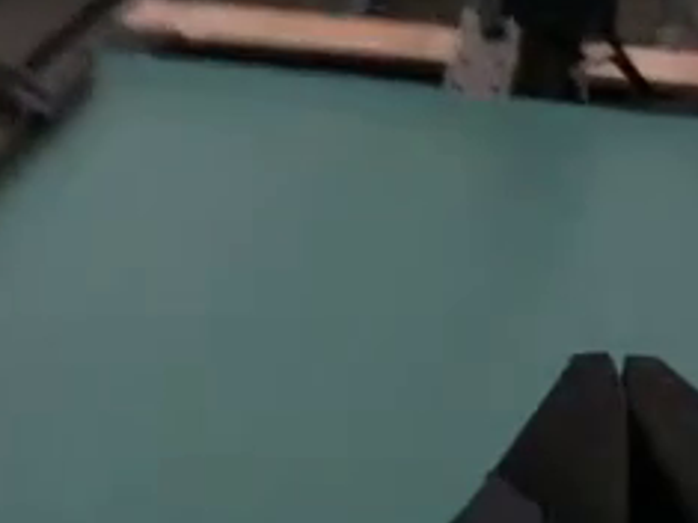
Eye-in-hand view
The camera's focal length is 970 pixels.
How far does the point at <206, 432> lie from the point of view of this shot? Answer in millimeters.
Looks like 507 mm.
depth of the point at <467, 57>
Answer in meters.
The camera is 0.826 m from the point at <467, 57>.
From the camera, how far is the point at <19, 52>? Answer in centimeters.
297.6 cm or so.
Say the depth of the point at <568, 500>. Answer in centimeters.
Looks like 6.9 cm.
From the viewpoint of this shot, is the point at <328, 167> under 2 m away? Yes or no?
Yes
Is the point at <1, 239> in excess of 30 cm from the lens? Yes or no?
Yes
